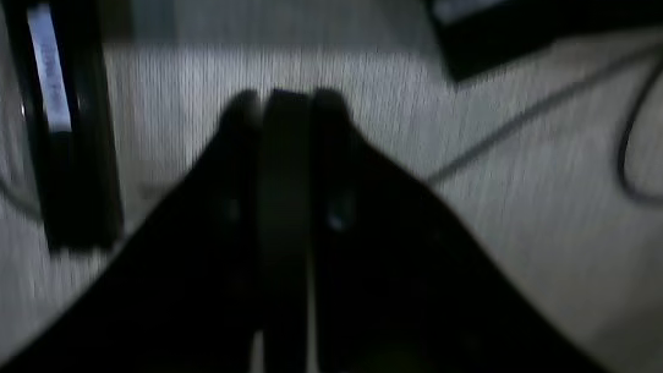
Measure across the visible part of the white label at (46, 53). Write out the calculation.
Physical span: about 9.1 cm
Endpoints: (38, 6), (60, 129)
Apparent span = sqrt((60 - 38)^2 + (129 - 6)^2) = 125 px
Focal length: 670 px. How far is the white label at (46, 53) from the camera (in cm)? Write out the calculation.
Distance from the camera = focal length * physical span / apparent span = 670 * 9.1 / 125 = 48.8 cm
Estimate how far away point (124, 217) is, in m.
0.602
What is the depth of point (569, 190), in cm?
65.7
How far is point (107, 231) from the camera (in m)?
0.542
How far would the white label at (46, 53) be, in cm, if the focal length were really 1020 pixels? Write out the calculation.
Distance from the camera = focal length * physical span / apparent span = 1020 * 9.1 / 125 = 74.3 cm
